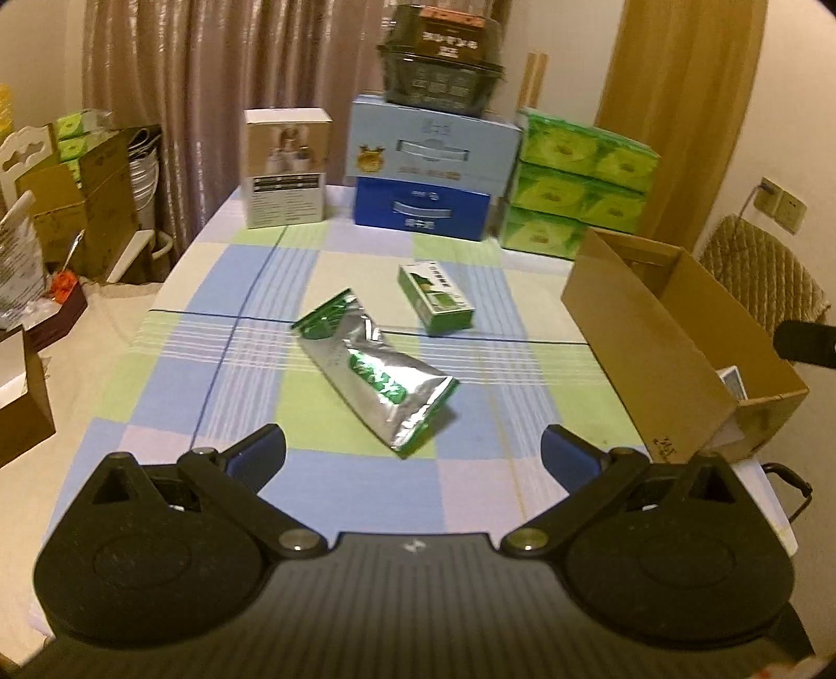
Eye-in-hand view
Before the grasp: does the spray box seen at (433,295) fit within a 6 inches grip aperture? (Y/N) Y.
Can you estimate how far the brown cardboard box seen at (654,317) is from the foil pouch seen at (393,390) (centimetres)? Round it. 29 centimetres.
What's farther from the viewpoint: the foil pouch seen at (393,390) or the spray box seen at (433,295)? The spray box.
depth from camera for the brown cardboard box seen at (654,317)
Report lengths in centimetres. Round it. 37 centimetres.
